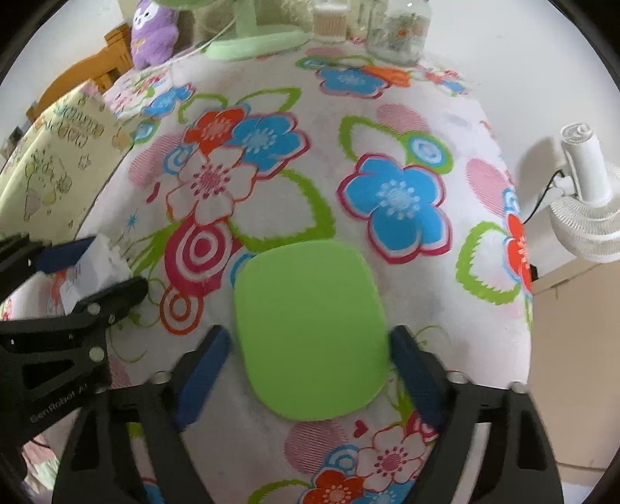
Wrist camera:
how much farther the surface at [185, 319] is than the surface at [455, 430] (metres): 0.075
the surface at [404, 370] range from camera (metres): 0.089
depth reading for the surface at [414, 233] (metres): 0.135
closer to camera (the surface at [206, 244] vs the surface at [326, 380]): surface at [326, 380]
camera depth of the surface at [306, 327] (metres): 0.111
